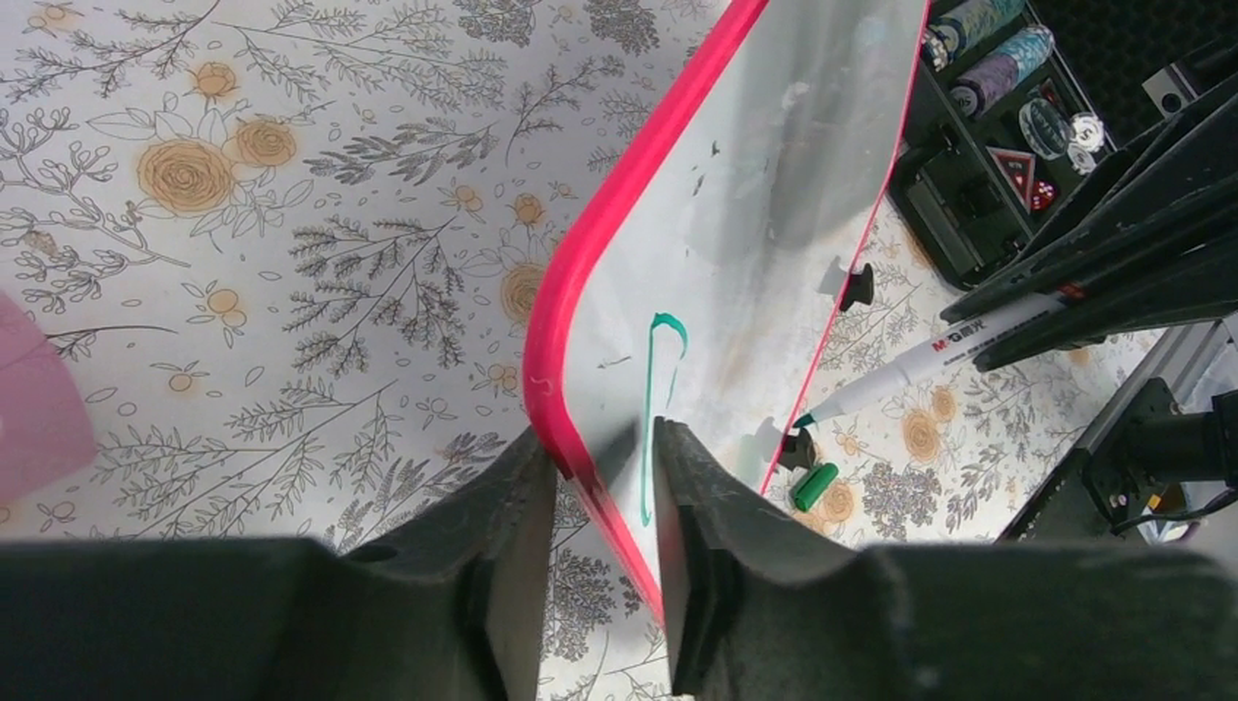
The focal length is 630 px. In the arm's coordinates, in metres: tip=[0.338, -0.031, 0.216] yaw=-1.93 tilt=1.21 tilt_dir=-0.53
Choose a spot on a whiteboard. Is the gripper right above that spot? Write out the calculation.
Whiteboard: at (685, 305)
Where the gripper would land: (612, 436)
Offset right in the image ≈ 0.016 m
Offset up in the image ≈ 0.033 m
Image right, in the arm's axes = (cos(yaw), sin(yaw)) = (cos(-1.93), sin(-1.93)) = (-0.352, -0.936)
Image up, in the arm's axes = (-sin(yaw), cos(yaw)) = (0.936, -0.352)
Move = offset right * image right + offset up * image up = 0.016 * (-0.352, -0.936) + 0.033 * (0.936, -0.352) = (0.025, -0.027) m
New position = tip + move = (0.338, -0.031) + (0.025, -0.027) = (0.363, -0.058) m
Distance to move = sqrt(0.025^2 + (-0.027)^2) = 0.037 m
Lined up (within 0.02 m)? 0.037 >= 0.02, so no
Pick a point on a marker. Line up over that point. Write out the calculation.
Marker: at (973, 335)
Where the gripper would land: (612, 436)
Offset right in the image ≈ 0.100 m
Offset up in the image ≈ 0.032 m
Image right, in the arm's axes = (cos(yaw), sin(yaw)) = (cos(-1.93), sin(-1.93)) = (-0.352, -0.936)
Image up, in the arm's axes = (-sin(yaw), cos(yaw)) = (0.936, -0.352)
Move = offset right * image right + offset up * image up = 0.100 * (-0.352, -0.936) + 0.032 * (0.936, -0.352) = (-0.005, -0.105) m
New position = tip + move = (0.338, -0.031) + (-0.005, -0.105) = (0.333, -0.136) m
Distance to move = sqrt((-0.005)^2 + (-0.105)^2) = 0.105 m
Already lined up (within 0.02 m)? 0.105 >= 0.02, so no
